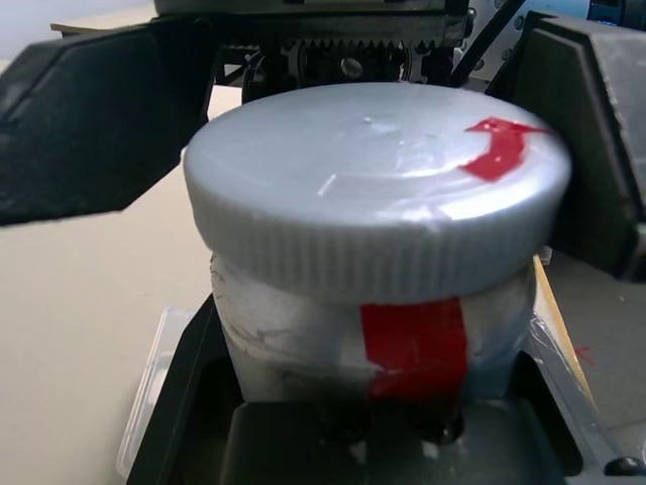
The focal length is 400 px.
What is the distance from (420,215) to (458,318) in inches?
0.73

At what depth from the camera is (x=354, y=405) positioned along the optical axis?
62mm

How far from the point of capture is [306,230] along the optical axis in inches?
2.00

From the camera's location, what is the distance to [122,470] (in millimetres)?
181

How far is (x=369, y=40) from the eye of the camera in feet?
0.353

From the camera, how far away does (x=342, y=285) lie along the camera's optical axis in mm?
53

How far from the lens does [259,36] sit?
110 millimetres

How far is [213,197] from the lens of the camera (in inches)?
2.23

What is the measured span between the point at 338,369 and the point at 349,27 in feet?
0.295

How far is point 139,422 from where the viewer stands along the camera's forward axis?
0.202m

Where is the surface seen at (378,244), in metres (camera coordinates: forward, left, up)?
(0.050, -0.006, 0.000)

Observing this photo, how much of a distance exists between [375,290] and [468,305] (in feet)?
0.051

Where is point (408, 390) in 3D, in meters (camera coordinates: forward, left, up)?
(0.061, -0.012, -0.023)
